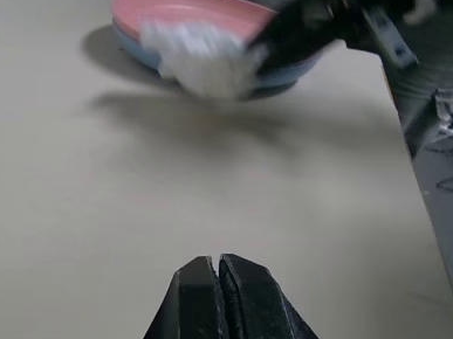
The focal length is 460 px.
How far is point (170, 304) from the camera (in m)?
0.075
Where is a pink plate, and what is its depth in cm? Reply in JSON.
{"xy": [135, 2], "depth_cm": 43.9}
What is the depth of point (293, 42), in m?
0.285
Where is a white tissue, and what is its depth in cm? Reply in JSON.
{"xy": [203, 55], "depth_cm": 30.4}
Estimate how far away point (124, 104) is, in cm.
33.2
